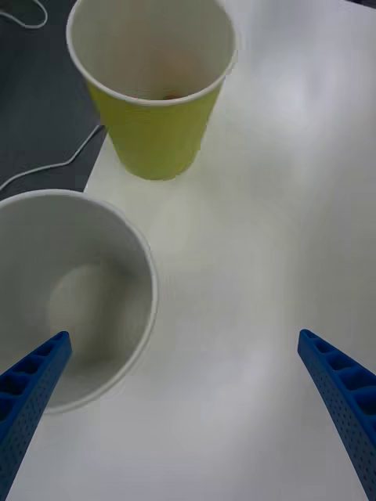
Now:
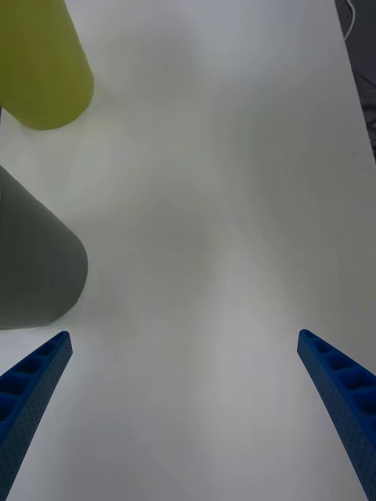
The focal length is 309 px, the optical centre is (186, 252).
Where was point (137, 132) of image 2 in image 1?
[220, 217]
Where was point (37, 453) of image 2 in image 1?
[48, 480]
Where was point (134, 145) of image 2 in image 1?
[214, 228]
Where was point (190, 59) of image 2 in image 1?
[284, 169]
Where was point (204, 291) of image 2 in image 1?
[235, 383]
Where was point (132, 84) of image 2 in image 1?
[229, 170]
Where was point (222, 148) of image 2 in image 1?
[286, 262]
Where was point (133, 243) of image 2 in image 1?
[188, 318]
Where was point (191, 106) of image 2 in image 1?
[272, 213]
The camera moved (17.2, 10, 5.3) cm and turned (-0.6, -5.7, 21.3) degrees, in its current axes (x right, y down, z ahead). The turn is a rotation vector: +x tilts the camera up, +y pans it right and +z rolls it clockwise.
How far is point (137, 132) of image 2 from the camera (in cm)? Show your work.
Same point in image 1: (220, 217)
Lens distortion: small
With the camera's turn undone = (220, 217) rotated by (0.6, 5.7, -21.3) degrees = (235, 197)
Parallax in x = 235 − 137 = 98 px
Pixels from centre = 235 − 186 = 49 px
Depth = (focal length × move right − pixels from centre × move ahead) / parallax = (309 × 17.2 − 49 × 5.3) / 98 = (5314.8 − 259.7) / 98 = 5055.1 / 98 = 51.6 cm
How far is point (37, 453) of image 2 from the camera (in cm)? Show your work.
Same point in image 1: (48, 480)
Lens distortion: small
With the camera's turn undone = (48, 480) rotated by (0.6, 5.7, -21.3) degrees = (171, 497)
Parallax in x = 171 − 37 = 134 px
Pixels from centre = 171 − 186 = -15 px
Depth = (focal length × move right − pixels from centre × move ahead) / parallax = (309 × 17.2 − (-15) × 5.3) / 134 = (5314.8 − (-79.5)) / 134 = 5394.3 / 134 = 40.3 cm
